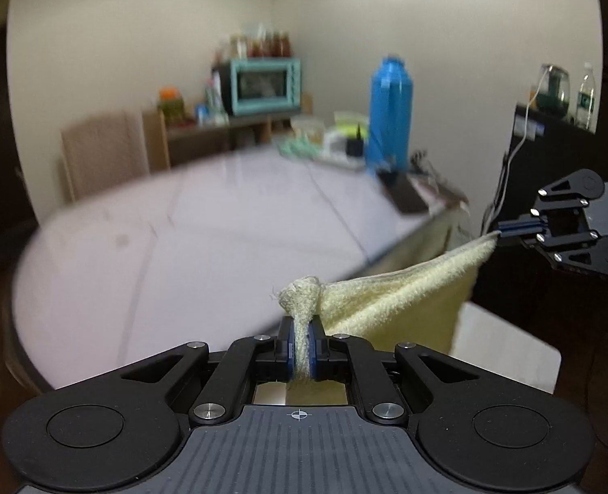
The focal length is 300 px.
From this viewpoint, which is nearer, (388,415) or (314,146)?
(388,415)

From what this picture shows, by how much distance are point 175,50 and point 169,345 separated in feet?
5.098

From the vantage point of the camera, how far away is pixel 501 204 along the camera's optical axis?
0.816m

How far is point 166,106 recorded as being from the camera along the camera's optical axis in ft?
4.222

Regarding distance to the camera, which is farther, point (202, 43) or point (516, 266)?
point (202, 43)

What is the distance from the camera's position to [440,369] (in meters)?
0.085

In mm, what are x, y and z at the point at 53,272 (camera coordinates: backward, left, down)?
(-448, 493, 50)

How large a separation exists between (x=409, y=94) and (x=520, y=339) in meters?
0.676

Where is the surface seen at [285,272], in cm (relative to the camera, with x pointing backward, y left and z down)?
(-47.8, 2.9, 4.0)

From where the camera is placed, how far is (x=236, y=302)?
41.5 centimetres

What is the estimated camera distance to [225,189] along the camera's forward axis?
773mm

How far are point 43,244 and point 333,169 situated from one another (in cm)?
84.4

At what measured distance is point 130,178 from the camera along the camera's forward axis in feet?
4.296

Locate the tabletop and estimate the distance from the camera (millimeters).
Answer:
[200, 242], 549 millimeters

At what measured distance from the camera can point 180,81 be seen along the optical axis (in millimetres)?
1349

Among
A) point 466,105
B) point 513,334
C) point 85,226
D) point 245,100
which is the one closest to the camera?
point 513,334

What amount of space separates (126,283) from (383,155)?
0.734 metres

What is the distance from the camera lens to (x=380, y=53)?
1.195 m
